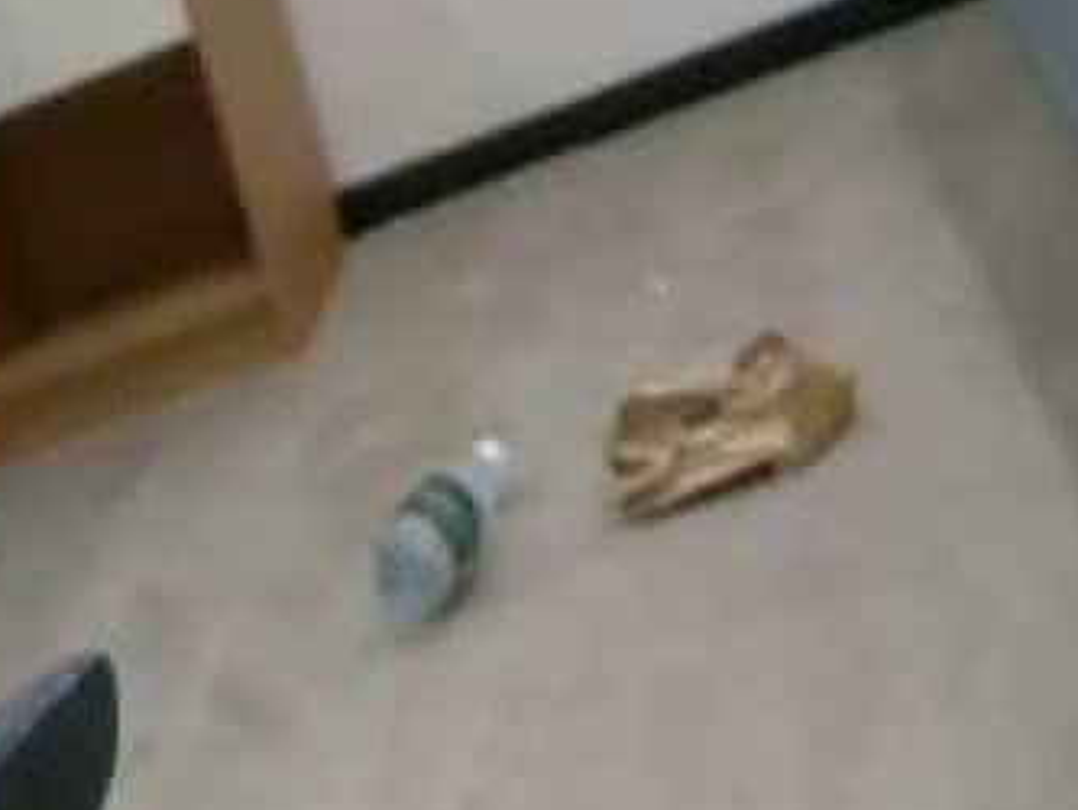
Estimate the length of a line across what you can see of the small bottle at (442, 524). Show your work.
True size ≈ 15.0 cm
Opposite edges: (392, 626), (488, 435)
Size in pixels = √((488 − 392)² + (626 − 435)²) = 214 px
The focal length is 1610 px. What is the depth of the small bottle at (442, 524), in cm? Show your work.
Depth = focal length × true size ÷ size in pixels = 1610 × 15.0 ÷ 214 = 112.9 cm
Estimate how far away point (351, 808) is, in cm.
98.0
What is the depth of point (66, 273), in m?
2.00
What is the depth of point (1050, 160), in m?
1.43
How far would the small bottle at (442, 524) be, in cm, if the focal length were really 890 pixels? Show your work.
Depth = focal length × true size ÷ size in pixels = 890 × 15.0 ÷ 214 = 62.4 cm
